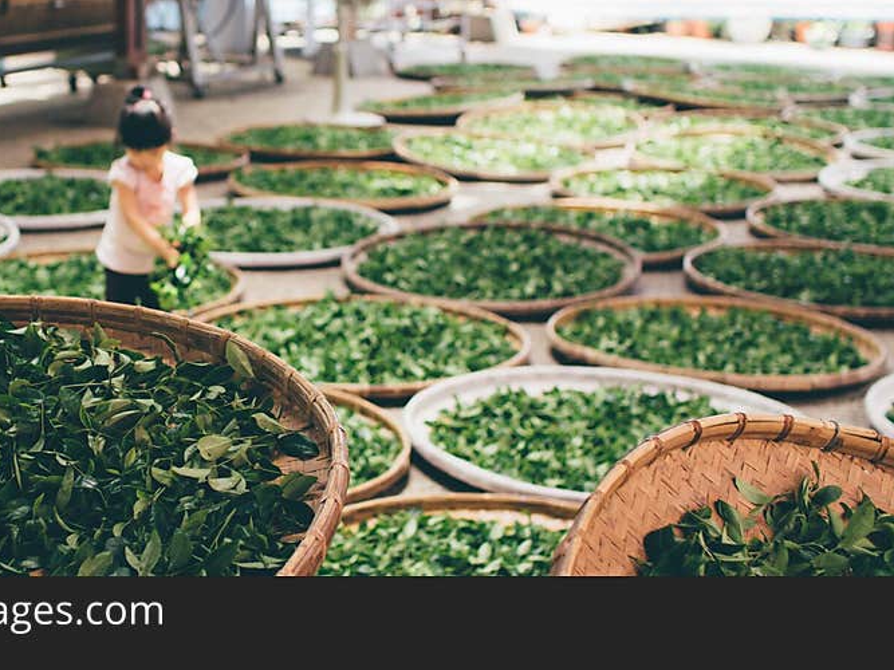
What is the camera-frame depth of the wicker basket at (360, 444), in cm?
317.0
